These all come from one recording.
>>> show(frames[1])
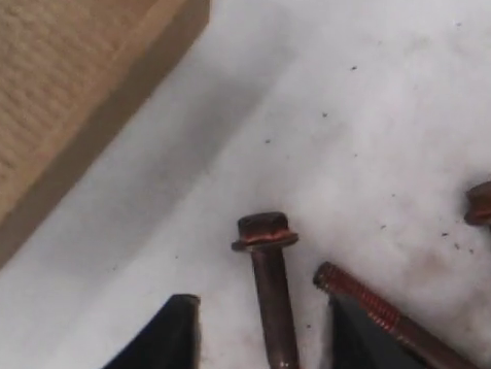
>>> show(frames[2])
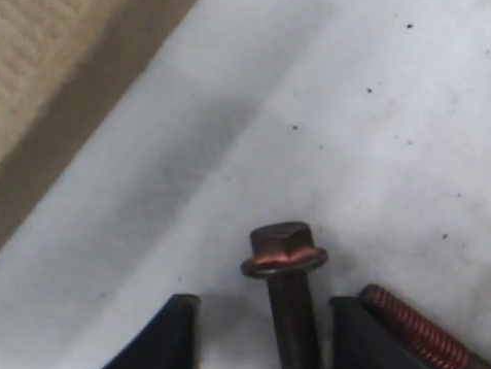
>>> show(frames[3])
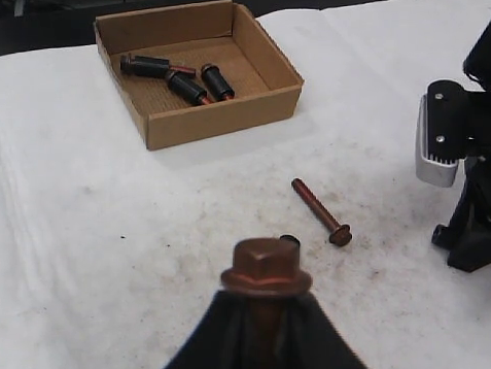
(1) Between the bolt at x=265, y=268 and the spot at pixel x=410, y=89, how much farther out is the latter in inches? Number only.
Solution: 18.3
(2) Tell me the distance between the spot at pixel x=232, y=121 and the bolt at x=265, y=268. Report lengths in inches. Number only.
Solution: 14.6
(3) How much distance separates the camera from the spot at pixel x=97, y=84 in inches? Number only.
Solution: 19.6
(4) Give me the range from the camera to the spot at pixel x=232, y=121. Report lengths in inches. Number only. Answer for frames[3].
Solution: 18.5
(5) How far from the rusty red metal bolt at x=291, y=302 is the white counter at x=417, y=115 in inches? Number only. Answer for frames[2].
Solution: 2.2
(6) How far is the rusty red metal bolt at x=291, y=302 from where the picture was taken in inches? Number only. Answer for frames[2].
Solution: 4.6
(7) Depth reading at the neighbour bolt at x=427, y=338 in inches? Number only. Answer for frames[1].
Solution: 6.0
